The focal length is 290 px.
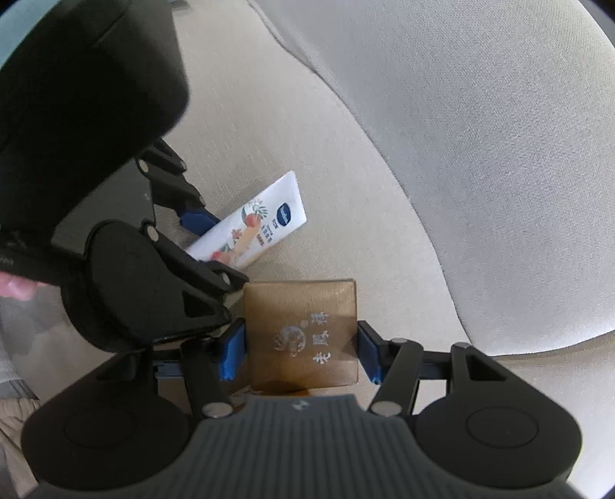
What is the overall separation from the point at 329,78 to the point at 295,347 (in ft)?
0.75

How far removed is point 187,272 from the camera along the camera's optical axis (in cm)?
11.3

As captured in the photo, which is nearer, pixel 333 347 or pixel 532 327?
pixel 333 347

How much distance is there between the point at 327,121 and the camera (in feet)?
0.69

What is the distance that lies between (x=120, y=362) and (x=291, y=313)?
7.4cm

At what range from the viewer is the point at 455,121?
8.44 inches

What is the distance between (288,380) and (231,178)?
0.432 ft

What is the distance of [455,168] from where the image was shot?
0.754ft

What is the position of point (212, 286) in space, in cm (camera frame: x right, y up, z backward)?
(-4.4, -1.2, -12.5)

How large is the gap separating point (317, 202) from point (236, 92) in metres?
0.11

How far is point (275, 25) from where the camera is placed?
0.21 m

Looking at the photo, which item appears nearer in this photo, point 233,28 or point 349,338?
point 349,338

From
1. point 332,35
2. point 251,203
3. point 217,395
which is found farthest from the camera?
point 332,35

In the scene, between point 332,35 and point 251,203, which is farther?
point 332,35

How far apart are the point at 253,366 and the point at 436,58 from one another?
0.30m

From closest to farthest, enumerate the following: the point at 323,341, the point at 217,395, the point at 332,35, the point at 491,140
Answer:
1. the point at 217,395
2. the point at 323,341
3. the point at 491,140
4. the point at 332,35

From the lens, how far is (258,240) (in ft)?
0.52

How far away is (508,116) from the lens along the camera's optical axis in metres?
0.17

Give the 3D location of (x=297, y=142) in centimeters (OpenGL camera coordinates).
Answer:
(-0.9, 8.8, -20.0)

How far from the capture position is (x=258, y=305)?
12.3cm

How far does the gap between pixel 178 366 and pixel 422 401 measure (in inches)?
7.43

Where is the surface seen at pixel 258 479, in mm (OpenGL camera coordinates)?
(-8, -35, -35)

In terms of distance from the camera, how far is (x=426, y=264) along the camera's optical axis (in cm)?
22.9
